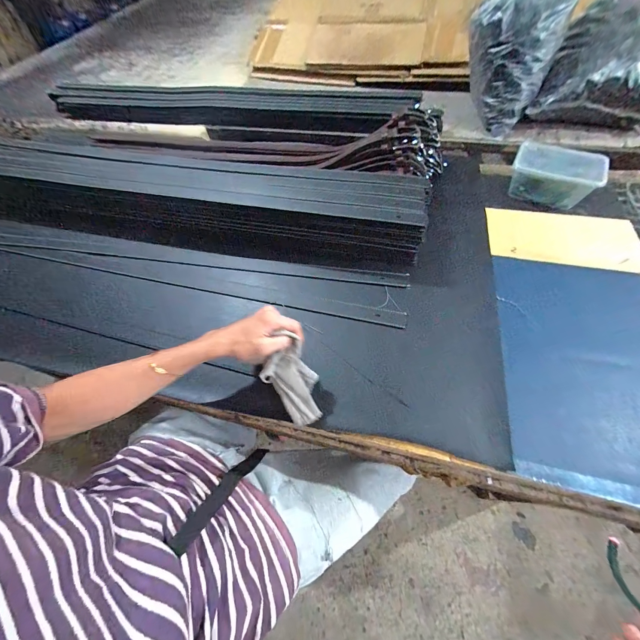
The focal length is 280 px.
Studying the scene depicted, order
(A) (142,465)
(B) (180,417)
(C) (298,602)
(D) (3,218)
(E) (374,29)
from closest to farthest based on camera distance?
(A) (142,465)
(B) (180,417)
(D) (3,218)
(C) (298,602)
(E) (374,29)

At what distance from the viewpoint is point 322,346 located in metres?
0.48

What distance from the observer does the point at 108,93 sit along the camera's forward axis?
1.00m

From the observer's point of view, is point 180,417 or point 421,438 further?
point 180,417

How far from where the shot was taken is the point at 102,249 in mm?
655

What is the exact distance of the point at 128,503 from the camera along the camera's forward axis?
35.6cm

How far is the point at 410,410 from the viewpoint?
41.2 centimetres

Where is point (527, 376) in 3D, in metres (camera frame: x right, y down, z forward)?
(0.327, 0.089, 0.433)

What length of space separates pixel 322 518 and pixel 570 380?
44.8 cm

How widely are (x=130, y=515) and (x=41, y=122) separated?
1453 mm

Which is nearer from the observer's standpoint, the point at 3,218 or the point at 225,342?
the point at 225,342

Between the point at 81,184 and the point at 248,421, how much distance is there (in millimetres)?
674

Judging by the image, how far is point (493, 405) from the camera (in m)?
0.41

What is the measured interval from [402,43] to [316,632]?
6.583 feet

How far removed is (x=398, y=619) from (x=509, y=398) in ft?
2.99

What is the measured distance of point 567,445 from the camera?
37.9 centimetres

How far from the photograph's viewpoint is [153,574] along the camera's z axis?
11.21 inches

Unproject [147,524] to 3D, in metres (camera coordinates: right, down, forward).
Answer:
(-0.213, 0.251, 0.340)

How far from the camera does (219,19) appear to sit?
186.6 cm

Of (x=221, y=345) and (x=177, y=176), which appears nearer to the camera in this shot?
(x=221, y=345)

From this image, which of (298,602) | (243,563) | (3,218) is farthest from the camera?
(298,602)

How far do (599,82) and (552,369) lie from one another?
0.74 meters

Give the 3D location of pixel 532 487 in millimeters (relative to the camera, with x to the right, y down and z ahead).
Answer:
(300, 236, 389)
